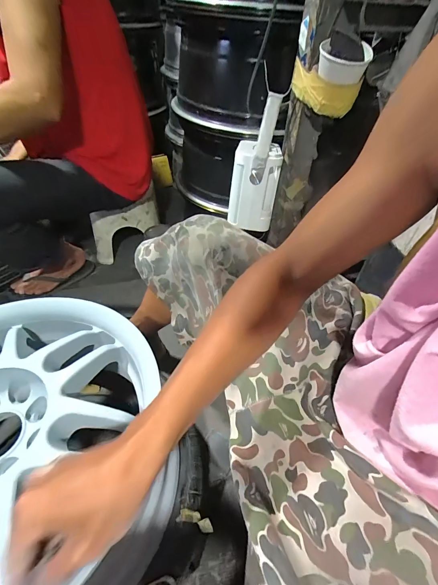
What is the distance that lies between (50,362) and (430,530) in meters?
0.461

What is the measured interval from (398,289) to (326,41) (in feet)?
1.587

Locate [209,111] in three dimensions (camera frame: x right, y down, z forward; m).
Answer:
(-0.025, -0.465, 0.771)

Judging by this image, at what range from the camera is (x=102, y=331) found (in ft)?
1.565

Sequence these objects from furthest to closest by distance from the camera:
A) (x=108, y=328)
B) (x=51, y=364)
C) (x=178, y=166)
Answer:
(x=178, y=166) → (x=108, y=328) → (x=51, y=364)

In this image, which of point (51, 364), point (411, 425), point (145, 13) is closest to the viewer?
point (411, 425)

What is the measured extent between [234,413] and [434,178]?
34.7 cm

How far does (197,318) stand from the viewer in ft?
1.662

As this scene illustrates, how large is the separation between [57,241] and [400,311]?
892 mm

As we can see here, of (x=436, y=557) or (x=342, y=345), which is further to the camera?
(x=342, y=345)

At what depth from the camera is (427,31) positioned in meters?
0.497

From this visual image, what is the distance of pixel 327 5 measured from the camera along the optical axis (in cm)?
48.1

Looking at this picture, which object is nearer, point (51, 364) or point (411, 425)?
point (411, 425)

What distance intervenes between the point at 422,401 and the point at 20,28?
97.4 cm

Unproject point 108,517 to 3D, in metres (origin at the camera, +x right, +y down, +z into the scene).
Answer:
(-0.081, 0.165, 0.220)

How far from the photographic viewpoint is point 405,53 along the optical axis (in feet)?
1.680

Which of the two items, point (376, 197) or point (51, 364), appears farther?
point (51, 364)

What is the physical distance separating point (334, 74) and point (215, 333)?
1.585 feet

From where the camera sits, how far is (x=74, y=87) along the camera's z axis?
686mm

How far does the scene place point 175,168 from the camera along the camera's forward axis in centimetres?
157.8

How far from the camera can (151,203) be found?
101.6 cm

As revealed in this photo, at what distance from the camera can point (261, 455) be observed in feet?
1.205

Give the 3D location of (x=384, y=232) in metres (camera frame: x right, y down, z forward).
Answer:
(0.137, -0.050, 0.247)
